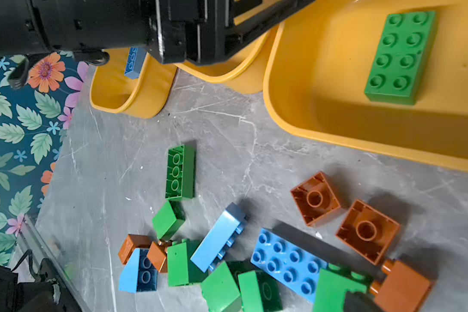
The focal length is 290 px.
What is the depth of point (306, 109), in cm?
27.2
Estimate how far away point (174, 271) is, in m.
0.310
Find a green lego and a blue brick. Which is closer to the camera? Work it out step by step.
Green lego: at (406, 39), depth ≈ 21.7 cm
Blue brick: at (278, 257), depth ≈ 25.0 cm
Compare the depths: 21.7 < 25.0
Closer: green lego
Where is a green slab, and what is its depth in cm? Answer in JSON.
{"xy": [183, 271], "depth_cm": 30.2}
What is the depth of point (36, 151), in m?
0.762
